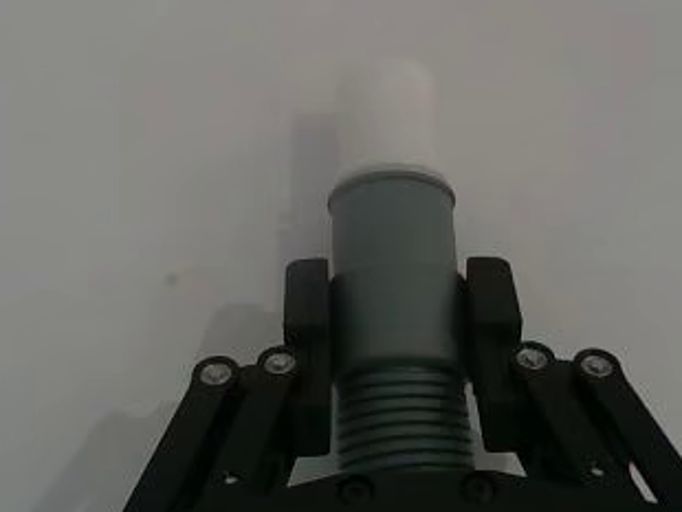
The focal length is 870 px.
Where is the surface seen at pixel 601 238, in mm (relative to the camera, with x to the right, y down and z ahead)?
(56, -4, 184)

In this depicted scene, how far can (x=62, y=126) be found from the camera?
20.2 cm

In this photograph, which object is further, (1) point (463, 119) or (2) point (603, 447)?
(1) point (463, 119)

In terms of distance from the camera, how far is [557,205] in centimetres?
18.6

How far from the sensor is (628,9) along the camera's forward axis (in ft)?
0.693

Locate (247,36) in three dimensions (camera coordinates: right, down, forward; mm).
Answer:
(-23, -55, 212)

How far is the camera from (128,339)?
7.33 inches

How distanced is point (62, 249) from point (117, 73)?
0.045 meters

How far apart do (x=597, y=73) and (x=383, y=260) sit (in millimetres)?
81

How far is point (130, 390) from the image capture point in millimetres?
183

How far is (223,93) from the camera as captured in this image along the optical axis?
20.7cm

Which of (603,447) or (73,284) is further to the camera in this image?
(73,284)

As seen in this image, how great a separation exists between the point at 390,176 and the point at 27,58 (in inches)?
3.97

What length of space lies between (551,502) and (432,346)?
0.048 metres

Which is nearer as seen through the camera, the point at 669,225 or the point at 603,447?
the point at 603,447

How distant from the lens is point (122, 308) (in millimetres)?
188

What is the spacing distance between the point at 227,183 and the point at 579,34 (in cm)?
9.3

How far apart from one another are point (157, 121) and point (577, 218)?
0.324 ft

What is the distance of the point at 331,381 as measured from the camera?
5.90 inches

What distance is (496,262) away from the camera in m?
0.163

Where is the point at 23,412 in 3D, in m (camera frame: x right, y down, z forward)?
(-0.065, 0.032, 0.181)
